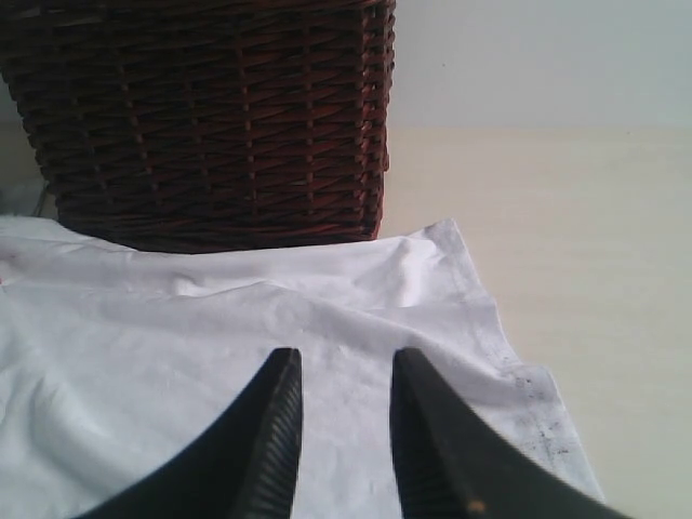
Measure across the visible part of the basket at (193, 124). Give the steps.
True span ≈ 26.7 cm
Opposite edges: (24, 126), (384, 126)
Span in pixels = 384 - 24 = 360 px
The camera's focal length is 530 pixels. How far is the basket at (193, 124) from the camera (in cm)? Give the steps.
Distance = focal length * true span / span in pixels = 530 * 26.7 / 360 = 39.3 cm
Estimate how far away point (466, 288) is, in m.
0.425
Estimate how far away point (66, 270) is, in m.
0.433
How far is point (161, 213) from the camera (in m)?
0.444
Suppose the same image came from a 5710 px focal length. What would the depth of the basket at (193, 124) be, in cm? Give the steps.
Distance = focal length * true span / span in pixels = 5710 * 26.7 / 360 = 423.5 cm
